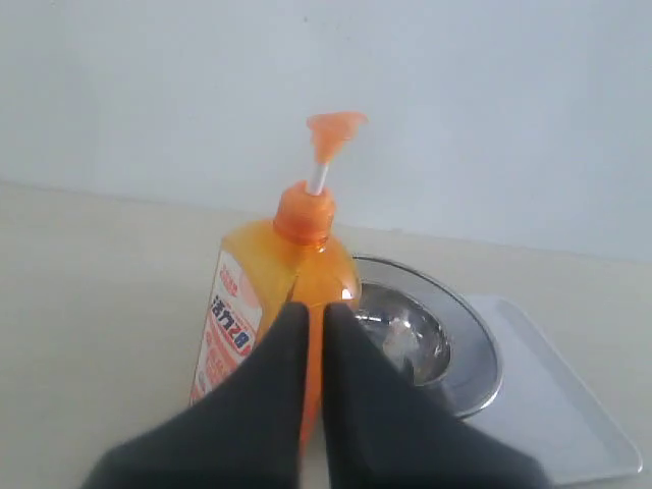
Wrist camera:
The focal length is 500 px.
Prompt: Guess how far the strainer at (478, 346) is from the lens. Answer in metres.
Response: 0.52

Prompt: which one is more distant the orange soap bottle at (267, 306) or point (349, 24)
Response: point (349, 24)

Prompt: what depth is point (243, 436) at
Answer in metres.
Response: 0.06

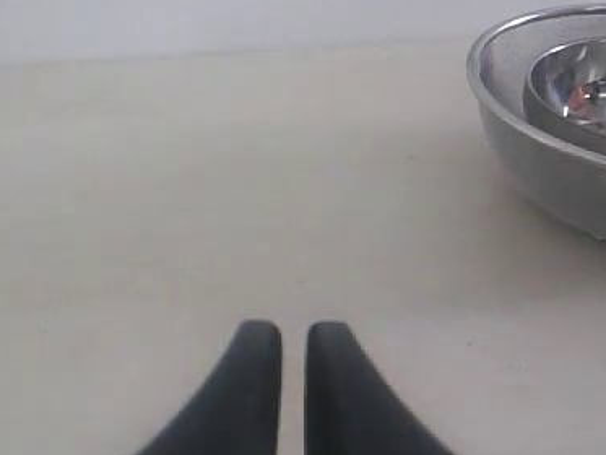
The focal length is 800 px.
Prompt: Guess how far point (387, 147) is from the lens. Answer in metres.
Response: 0.54

Prompt: which one is more distant point (54, 411) or point (56, 291)
Response: point (56, 291)

Prompt: what depth is point (376, 122) at
Answer in metres.
Response: 0.57

